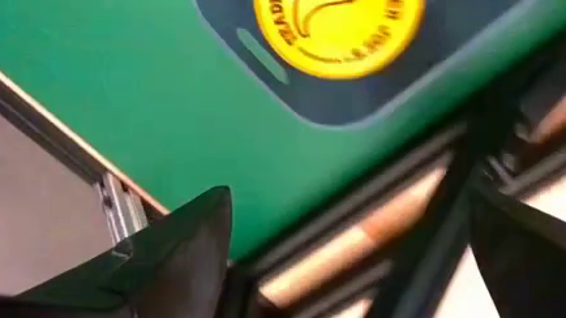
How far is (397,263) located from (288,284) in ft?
0.52

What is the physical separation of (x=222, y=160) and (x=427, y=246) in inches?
6.02

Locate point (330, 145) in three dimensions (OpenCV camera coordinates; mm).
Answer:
(31, -9, 271)

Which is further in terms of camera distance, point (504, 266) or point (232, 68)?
point (232, 68)

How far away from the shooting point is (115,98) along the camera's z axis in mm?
275

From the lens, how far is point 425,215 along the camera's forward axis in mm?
192

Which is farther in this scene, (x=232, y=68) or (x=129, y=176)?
(x=129, y=176)

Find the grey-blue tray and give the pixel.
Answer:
[282,73]

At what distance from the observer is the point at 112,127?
28.6 centimetres

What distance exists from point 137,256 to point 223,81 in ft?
0.65

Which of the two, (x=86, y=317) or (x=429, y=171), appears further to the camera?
(x=429, y=171)

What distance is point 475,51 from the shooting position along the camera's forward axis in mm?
227

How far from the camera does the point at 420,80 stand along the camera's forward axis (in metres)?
0.20

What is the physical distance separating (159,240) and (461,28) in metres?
0.17

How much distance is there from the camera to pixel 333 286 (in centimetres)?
32.7

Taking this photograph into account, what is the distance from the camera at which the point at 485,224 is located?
0.311 feet

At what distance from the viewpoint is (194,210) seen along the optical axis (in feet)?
0.30

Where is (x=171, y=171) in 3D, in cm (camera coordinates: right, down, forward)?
(-7.5, 0.8, 29.9)
